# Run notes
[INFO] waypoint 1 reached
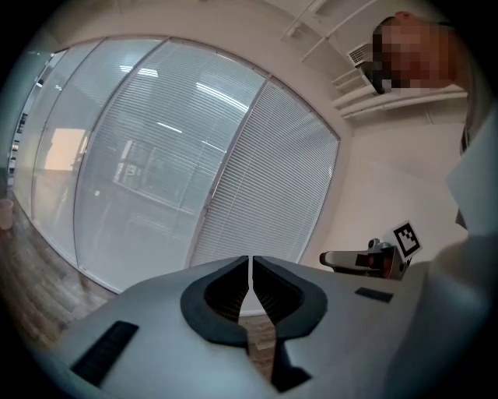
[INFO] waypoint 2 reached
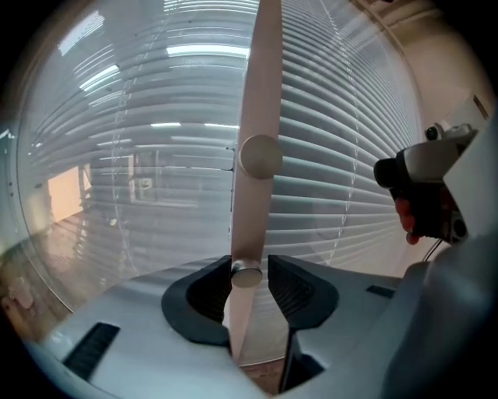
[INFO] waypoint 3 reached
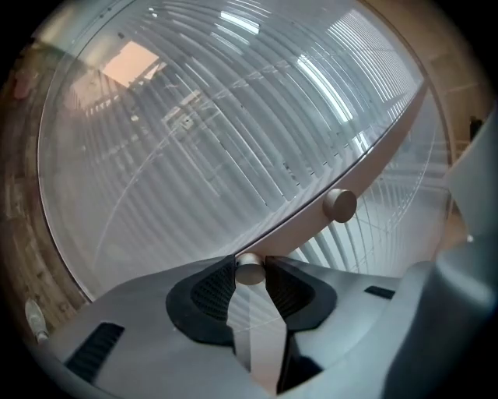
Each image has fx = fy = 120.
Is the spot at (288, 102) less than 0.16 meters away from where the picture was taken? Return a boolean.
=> False
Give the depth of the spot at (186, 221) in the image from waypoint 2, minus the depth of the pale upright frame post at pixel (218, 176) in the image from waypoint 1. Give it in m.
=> -0.650 meters.
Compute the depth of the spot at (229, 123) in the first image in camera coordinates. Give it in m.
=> 0.768 meters.
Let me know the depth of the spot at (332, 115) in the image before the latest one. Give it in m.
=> 0.128 meters.
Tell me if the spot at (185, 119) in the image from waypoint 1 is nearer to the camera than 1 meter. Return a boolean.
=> True
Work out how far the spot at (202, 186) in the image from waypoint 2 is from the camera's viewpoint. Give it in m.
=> 0.131 meters.
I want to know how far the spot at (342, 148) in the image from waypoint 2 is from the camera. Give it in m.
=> 0.135 meters.
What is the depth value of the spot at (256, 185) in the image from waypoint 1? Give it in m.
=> 0.894 meters.
